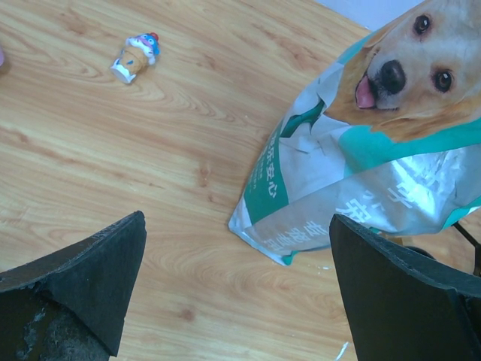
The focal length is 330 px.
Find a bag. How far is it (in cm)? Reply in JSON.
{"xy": [412, 134], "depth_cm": 19.5}
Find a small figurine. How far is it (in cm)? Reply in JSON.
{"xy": [140, 52], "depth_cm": 40.9}
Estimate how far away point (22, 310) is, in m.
0.064
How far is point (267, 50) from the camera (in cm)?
53.2
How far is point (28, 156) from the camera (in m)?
0.357
